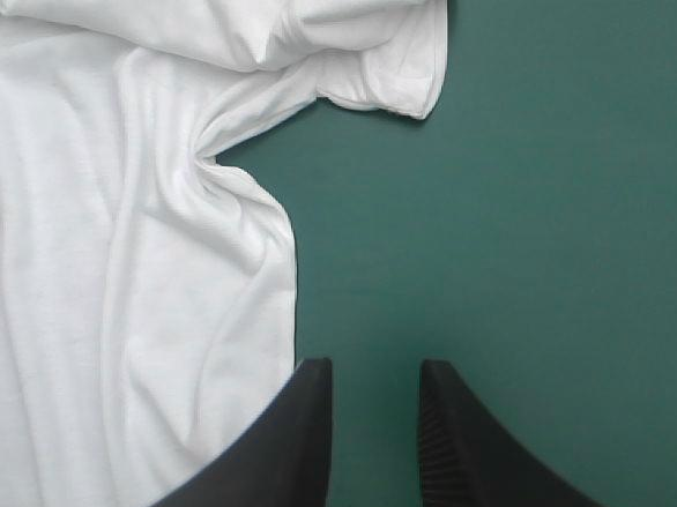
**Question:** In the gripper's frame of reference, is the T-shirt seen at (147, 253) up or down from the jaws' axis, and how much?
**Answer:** down by 2 in

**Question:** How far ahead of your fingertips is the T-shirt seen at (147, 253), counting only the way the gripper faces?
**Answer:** approximately 8 in

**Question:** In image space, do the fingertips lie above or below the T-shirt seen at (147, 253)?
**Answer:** below

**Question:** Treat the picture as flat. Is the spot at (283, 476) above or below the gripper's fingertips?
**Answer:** below

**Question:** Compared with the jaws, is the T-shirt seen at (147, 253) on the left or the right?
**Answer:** left

